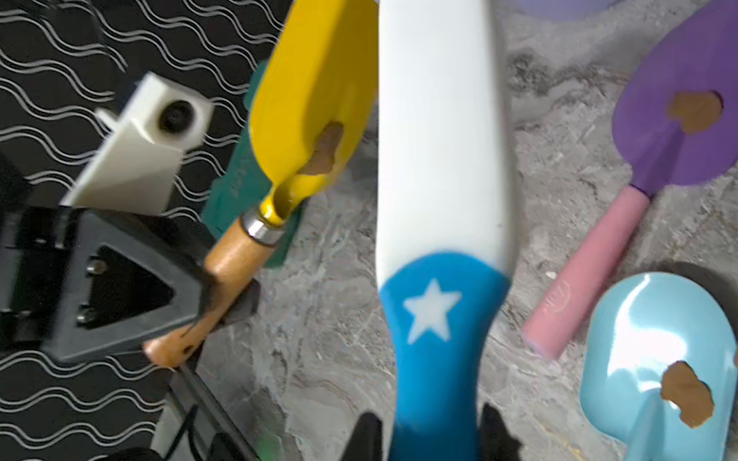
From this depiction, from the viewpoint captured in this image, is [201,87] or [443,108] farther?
[201,87]

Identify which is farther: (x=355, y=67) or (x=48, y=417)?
(x=48, y=417)

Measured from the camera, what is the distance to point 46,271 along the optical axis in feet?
0.810

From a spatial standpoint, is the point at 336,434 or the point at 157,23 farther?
the point at 157,23

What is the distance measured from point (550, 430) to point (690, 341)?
0.098m

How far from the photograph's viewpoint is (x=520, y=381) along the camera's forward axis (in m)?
0.303

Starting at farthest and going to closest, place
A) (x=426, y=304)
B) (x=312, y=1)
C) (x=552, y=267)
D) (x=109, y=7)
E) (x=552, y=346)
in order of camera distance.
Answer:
(x=109, y=7)
(x=552, y=267)
(x=552, y=346)
(x=312, y=1)
(x=426, y=304)

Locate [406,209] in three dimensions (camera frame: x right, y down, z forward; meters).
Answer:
(0.009, -0.005, 0.106)

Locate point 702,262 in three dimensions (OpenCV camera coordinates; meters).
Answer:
(0.177, 0.016, 0.230)

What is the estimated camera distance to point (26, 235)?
0.803ft

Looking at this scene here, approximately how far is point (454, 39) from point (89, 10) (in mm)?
676

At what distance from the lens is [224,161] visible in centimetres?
74.9

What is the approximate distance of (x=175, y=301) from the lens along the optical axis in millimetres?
223

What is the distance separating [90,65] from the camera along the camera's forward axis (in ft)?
2.092

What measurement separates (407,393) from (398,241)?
0.030 metres

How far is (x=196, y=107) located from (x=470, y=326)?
0.231 meters

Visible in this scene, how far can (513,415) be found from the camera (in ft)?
0.991

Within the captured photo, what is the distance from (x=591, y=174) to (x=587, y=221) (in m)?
0.030

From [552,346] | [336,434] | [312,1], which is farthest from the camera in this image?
[336,434]

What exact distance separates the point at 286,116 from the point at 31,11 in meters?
0.587

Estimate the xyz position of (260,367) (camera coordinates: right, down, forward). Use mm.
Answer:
(-118, 141, 571)

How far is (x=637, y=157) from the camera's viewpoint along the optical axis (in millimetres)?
261

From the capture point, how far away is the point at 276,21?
760 millimetres
